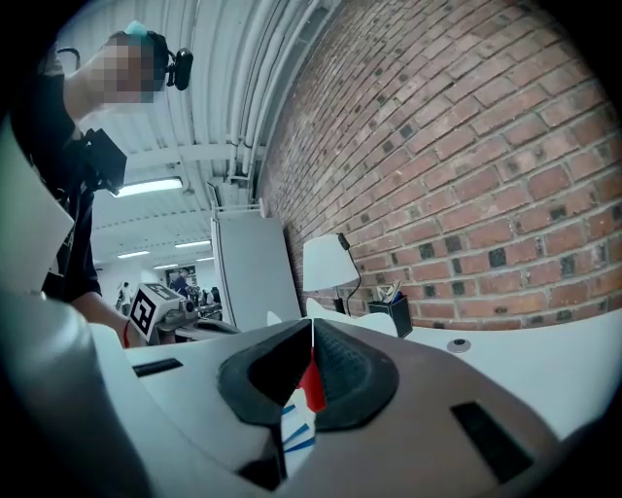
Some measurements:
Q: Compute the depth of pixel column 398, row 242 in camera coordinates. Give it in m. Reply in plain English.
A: Relative to the camera, pixel column 398, row 242 sits at a depth of 0.435 m.
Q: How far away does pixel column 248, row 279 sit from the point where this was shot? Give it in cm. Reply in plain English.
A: In camera coordinates, pixel column 248, row 279 has a depth of 99.1 cm.
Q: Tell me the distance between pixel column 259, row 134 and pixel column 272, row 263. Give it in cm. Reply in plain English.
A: The actual distance between pixel column 259, row 134 and pixel column 272, row 263 is close to 136.8 cm.
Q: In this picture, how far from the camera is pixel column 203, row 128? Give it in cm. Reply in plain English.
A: Pixel column 203, row 128 appears at a camera distance of 129.0 cm.
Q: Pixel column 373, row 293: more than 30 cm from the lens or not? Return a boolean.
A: True
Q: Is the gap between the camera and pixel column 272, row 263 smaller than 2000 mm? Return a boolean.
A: True
